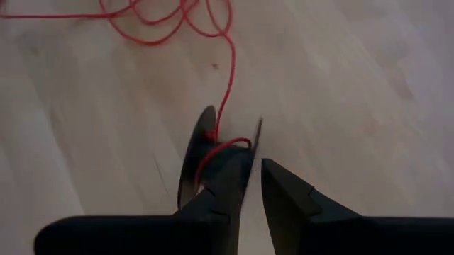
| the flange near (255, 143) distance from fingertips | 65 millimeters |
